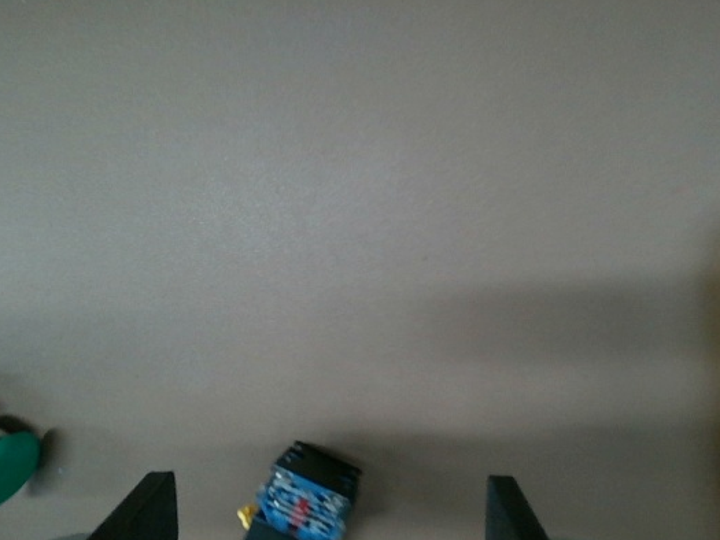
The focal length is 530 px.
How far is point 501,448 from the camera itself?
21.5cm

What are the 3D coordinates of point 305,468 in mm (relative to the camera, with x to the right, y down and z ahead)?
(-22, 79, 210)

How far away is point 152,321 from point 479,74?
176 millimetres

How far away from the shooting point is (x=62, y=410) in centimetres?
25.0

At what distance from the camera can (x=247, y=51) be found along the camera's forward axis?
23.2 cm

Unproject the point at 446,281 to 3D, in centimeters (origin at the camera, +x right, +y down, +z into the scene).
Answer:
(3.6, 0.5, 21.8)

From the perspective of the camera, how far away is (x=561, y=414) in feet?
0.689

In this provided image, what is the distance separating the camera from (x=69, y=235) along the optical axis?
248 mm

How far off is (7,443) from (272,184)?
162 mm

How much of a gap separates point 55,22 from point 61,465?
0.206 m

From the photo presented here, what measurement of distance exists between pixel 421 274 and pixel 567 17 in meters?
0.116

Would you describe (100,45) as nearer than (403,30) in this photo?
No

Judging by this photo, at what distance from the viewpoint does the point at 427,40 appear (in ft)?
0.716

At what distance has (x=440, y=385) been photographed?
0.718 ft

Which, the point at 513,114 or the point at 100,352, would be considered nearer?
the point at 513,114

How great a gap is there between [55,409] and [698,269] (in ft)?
0.941

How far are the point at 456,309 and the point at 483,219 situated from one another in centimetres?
3.8

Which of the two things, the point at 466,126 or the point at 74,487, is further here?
the point at 74,487

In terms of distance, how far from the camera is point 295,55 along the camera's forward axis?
8.98 inches

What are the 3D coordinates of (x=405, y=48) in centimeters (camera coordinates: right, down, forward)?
(1.9, -9.0, 22.0)

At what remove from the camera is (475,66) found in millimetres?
215
